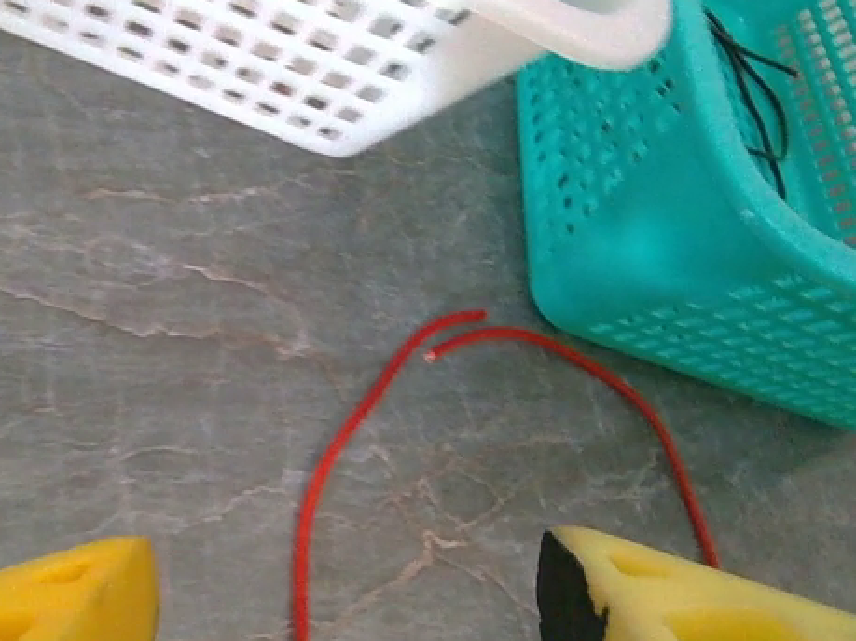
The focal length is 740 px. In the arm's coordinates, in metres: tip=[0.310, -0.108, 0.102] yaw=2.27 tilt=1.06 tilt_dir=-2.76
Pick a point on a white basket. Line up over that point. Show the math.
White basket: at (314, 12)
Where the gripper would land: (149, 635)
Offset right in the picture ≈ 0.002 m
Offset up in the picture ≈ 0.126 m
Picture right, in the arm's axes = (cos(yaw), sin(yaw)) = (cos(2.27), sin(2.27)) = (-0.644, 0.765)
Picture up, in the arm's axes = (-sin(yaw), cos(yaw)) = (-0.765, -0.644)
Move = offset right × picture right + offset up × picture up = 0.002 × (-0.644, 0.765) + 0.126 × (-0.765, -0.644) = (-0.098, -0.080) m
New position = tip + move = (0.310, -0.108) + (-0.098, -0.080) = (0.212, -0.188) m
Distance to move = √((-0.098)² + (-0.080)²) = 0.127 m
Lined up to begin with (within 0.02 m)? 0.127 ≥ 0.02, so no
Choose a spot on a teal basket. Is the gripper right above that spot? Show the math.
Teal basket: at (670, 258)
Where the gripper would land: (149, 635)
Offset right in the picture ≈ 0.113 m
Offset up in the picture ≈ 0.094 m
Picture right, in the arm's axes = (cos(yaw), sin(yaw)) = (cos(2.27), sin(2.27)) = (-0.644, 0.765)
Picture up, in the arm's axes = (-sin(yaw), cos(yaw)) = (-0.765, -0.644)
Move = offset right × picture right + offset up × picture up = 0.113 × (-0.644, 0.765) + 0.094 × (-0.765, -0.644) = (-0.145, 0.026) m
New position = tip + move = (0.310, -0.108) + (-0.145, 0.026) = (0.165, -0.082) m
Distance to move = √((-0.145)² + 0.026²) = 0.147 m
Lined up (within 0.02 m)? 0.147 ≥ 0.02, so no
